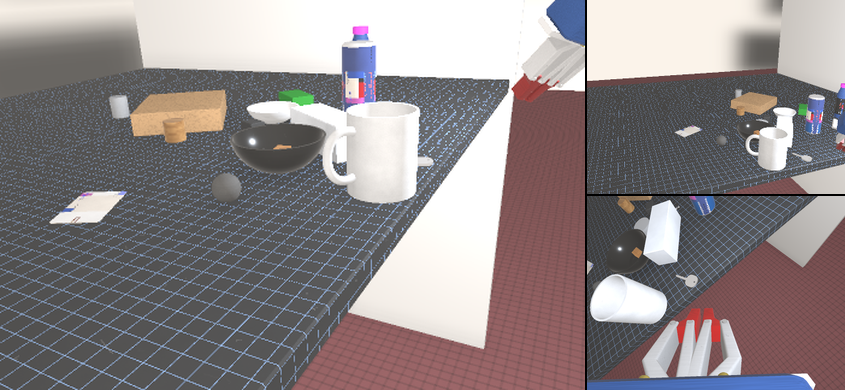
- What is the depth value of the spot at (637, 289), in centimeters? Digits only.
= 20
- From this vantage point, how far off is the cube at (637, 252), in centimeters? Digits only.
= 31
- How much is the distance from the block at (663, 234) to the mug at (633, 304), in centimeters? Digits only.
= 16
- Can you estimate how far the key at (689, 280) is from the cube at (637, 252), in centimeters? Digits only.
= 17
